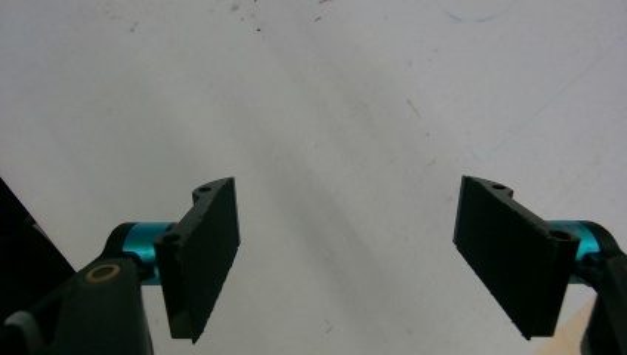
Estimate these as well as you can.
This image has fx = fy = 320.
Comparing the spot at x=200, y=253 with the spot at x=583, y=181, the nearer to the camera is the spot at x=200, y=253.
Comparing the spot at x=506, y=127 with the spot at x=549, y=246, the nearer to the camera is the spot at x=549, y=246.
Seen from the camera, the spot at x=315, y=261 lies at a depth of 21.1 centimeters.
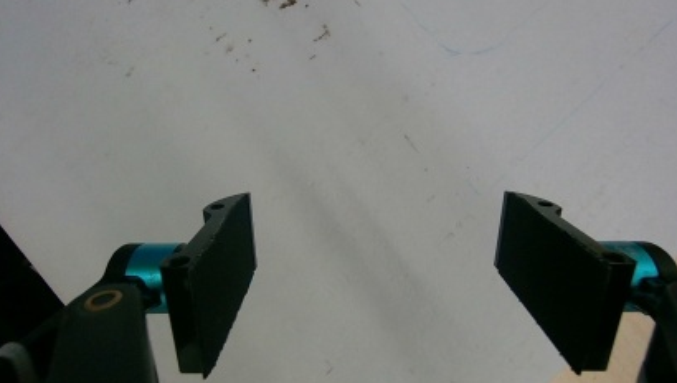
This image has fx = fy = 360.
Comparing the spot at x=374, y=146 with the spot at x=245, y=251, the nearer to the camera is the spot at x=245, y=251.
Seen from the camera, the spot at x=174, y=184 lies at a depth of 23.5 centimeters.
